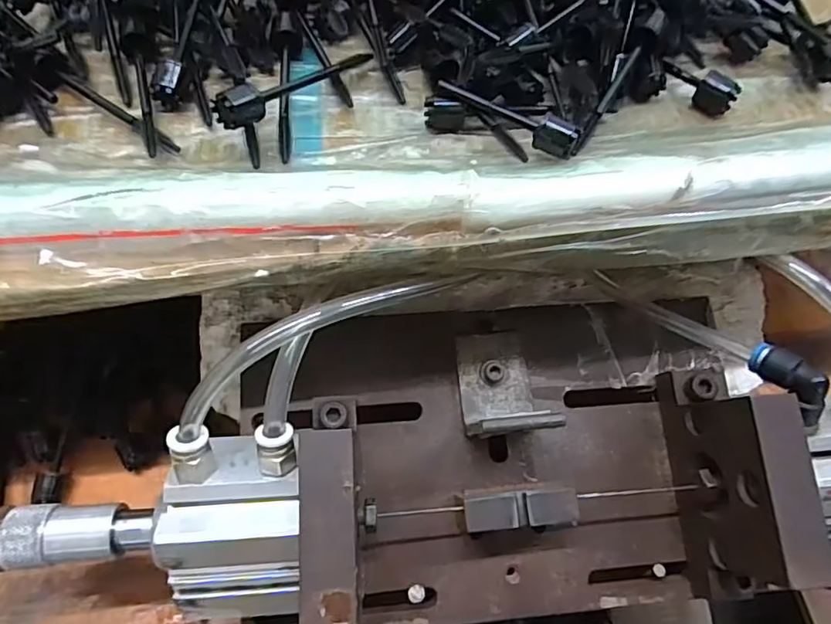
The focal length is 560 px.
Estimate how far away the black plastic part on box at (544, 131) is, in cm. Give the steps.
Edges: (438, 83), (577, 145)
Real size ≈ 6.2 cm
Size in pixels = √((577 - 438)² + (145 - 83)²) = 152 px
Distance = focal length · real size / size in pixels = 560 · 6.2 / 152 = 22.8 cm
